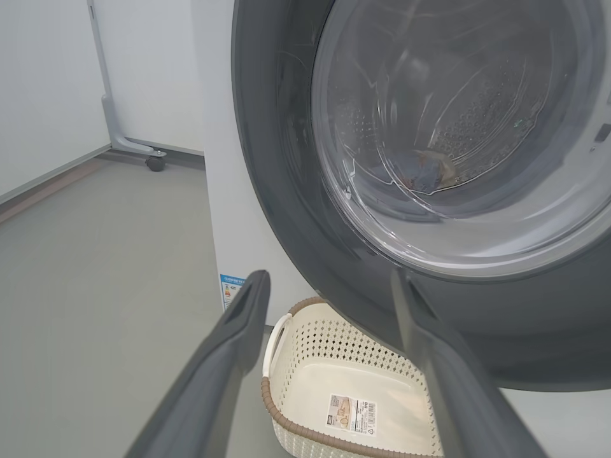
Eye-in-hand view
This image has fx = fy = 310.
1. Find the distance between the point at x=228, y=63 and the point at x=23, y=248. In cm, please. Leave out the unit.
76.8
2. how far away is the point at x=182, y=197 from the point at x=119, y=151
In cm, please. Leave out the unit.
42.4
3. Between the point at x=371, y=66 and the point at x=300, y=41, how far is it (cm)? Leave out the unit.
8.4
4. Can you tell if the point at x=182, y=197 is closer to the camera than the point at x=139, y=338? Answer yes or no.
No.
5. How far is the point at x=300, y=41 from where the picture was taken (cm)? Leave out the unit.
29.3
